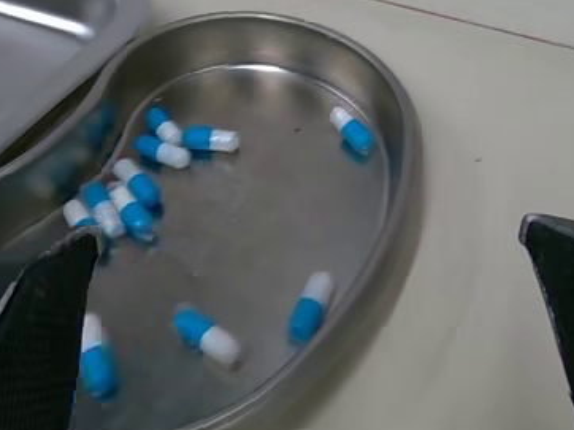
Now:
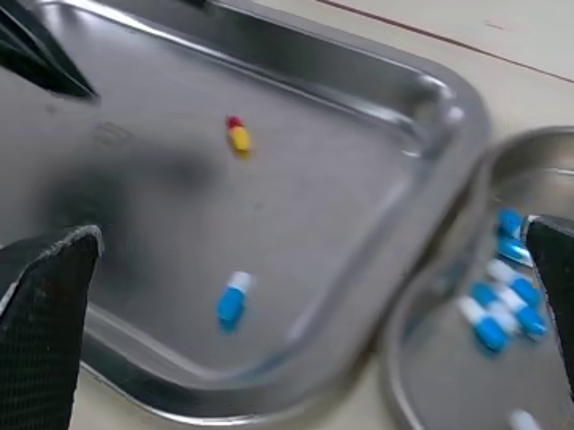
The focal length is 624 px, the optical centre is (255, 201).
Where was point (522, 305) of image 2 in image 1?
[130, 202]
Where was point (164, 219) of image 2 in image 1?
out of view
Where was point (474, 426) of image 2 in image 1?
hidden
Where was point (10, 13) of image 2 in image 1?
out of view
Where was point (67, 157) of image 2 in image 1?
out of view
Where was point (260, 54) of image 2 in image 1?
out of view
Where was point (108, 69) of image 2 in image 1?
out of view
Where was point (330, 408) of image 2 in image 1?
out of view
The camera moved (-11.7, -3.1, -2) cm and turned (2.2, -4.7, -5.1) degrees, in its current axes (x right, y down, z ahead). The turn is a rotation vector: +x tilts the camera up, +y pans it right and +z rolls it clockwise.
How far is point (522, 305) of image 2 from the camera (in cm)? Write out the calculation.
Match in image 1: (130, 202)
Lens distortion: small
Corrected for the turn = (130, 202) rotated by (-2.2, 4.7, 5.1) degrees = (182, 217)
Shift in x = 182 - 522 = -340 px
Pixels from centre = 182 - 255 = -73 px
Depth = (focal length * move right - pixels from centre * move ahead) / shift = (624 * (-11.7) - (-73) * (-2)) / (-340) = (-7300.8 - 146) / (-340) = -7446.8 / (-340) = 21.9 cm
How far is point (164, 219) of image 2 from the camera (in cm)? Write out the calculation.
Match in image 1: out of view, so can't triangulate
Depth ~ 25.7 cm
